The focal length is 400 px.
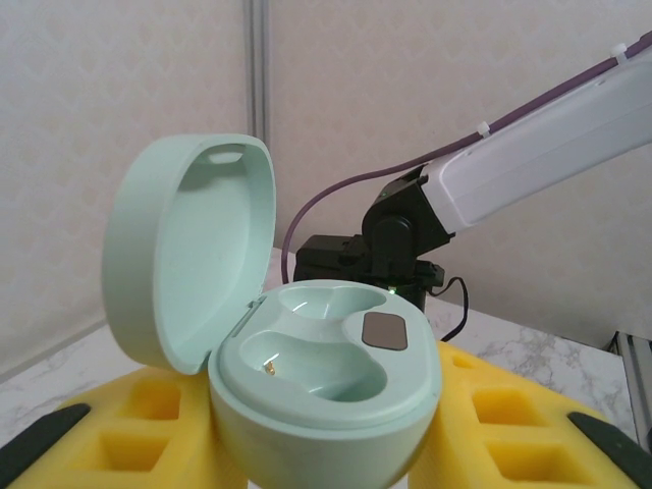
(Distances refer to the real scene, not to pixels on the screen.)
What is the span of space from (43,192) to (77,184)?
0.047m

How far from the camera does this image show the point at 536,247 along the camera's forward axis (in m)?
0.673

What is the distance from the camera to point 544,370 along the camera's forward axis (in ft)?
1.854

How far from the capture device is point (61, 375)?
1.676 ft

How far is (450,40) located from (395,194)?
1.448 feet

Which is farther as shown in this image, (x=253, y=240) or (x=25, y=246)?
(x=25, y=246)

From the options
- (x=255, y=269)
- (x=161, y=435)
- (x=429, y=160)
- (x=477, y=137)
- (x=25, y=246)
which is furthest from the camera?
(x=25, y=246)

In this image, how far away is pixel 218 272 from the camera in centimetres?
10.0

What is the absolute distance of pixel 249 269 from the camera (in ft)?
0.369

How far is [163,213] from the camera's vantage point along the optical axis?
0.201 feet

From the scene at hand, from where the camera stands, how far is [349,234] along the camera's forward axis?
853 mm

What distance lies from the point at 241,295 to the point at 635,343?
0.752m

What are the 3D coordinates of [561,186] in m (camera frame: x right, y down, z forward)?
(0.376, -0.090, 0.622)

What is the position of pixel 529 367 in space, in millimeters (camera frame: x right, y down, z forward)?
(297, 179, 570)

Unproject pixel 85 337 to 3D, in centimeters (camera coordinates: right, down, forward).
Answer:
(-35.4, 13.9, 58.3)

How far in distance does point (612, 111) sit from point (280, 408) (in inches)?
11.69

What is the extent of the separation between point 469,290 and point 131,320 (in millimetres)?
768

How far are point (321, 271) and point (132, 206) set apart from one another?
1.064ft

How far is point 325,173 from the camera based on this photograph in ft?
2.717

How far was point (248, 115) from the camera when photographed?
32.64 inches

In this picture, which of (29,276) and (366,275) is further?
(29,276)

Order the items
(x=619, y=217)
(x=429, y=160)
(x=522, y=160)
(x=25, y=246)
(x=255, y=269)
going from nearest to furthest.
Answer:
(x=255, y=269) → (x=522, y=160) → (x=429, y=160) → (x=25, y=246) → (x=619, y=217)
